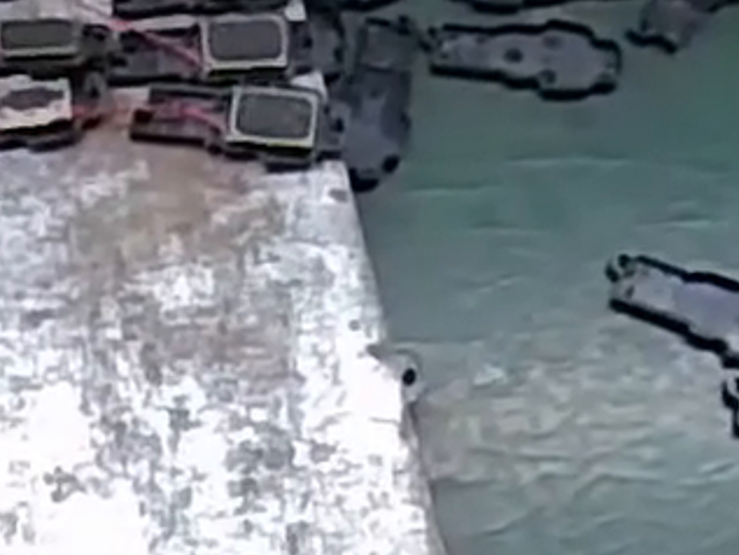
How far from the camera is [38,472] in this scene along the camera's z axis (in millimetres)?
265

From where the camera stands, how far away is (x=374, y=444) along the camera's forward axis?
27.1cm

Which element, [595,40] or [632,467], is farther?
[595,40]

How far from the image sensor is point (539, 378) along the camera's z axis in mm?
297

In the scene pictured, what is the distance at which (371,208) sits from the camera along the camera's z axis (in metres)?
0.310

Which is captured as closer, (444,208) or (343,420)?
(343,420)

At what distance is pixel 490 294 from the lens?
11.99 inches

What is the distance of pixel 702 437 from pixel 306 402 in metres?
0.073

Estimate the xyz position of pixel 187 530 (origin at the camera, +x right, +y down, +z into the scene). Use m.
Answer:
(-0.030, 0.041, 0.263)

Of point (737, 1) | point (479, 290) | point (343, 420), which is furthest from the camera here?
point (737, 1)

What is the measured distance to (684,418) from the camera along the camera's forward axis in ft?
0.967

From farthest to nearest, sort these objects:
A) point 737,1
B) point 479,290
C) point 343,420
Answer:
point 737,1 > point 479,290 > point 343,420

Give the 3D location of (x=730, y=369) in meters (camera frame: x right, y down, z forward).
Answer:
(0.066, 0.017, 0.299)

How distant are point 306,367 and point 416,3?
92 mm

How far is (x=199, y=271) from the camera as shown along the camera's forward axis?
284mm

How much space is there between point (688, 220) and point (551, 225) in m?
0.026

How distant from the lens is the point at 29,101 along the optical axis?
0.962 ft

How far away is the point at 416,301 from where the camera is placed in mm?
302

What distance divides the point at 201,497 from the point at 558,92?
4.52 inches

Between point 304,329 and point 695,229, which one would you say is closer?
point 304,329

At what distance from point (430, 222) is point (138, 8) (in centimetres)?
7.0

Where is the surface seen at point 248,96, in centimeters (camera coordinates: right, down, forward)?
(-2.2, -3.3, 29.4)
